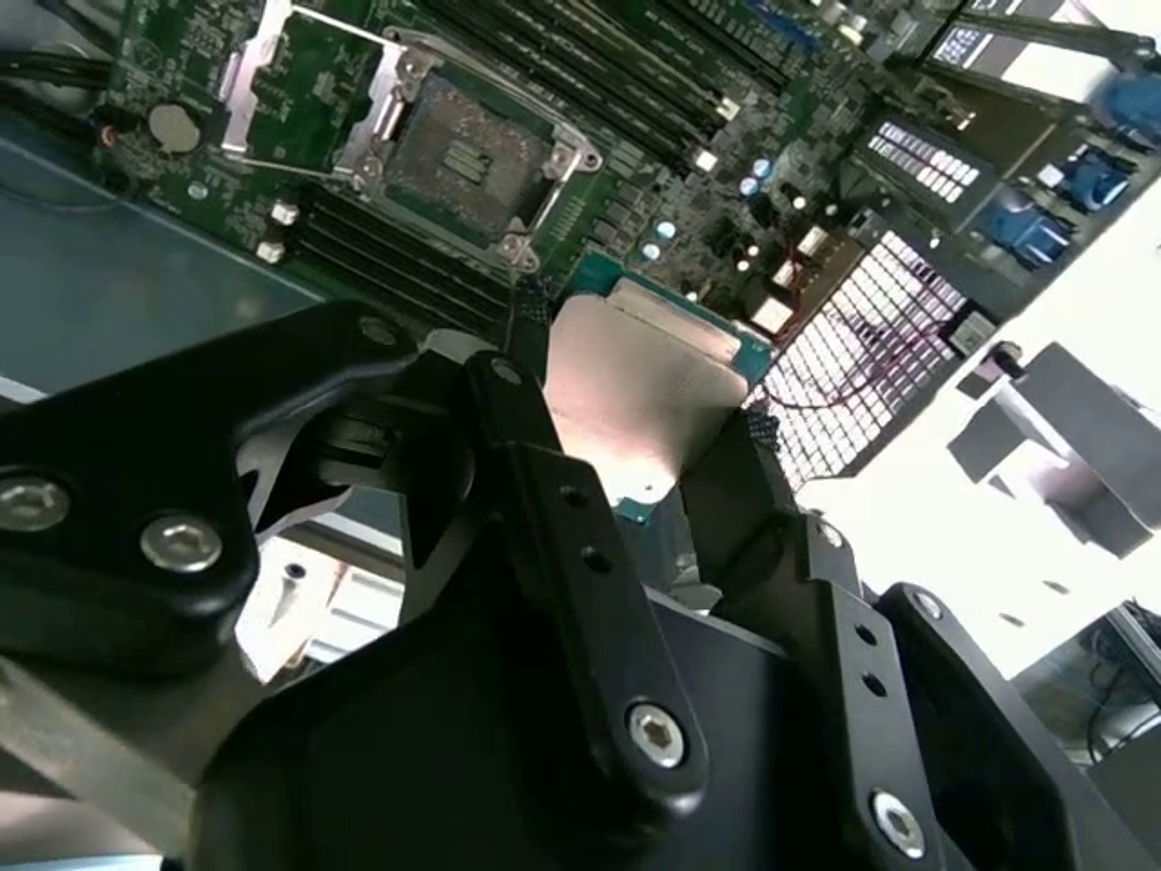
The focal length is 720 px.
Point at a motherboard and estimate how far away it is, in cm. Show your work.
Position in the image: (418, 155)
Endpoints: (124, 166), (849, 166)
Size in pixels = 849 - 124 = 725 px
Actual size: about 32.3 cm
Depth = focal length * actual size / size in pixels = 720 * 32.3 / 725 = 32.1 cm
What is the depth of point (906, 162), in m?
0.273
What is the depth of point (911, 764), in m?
0.075
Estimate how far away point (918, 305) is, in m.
0.262
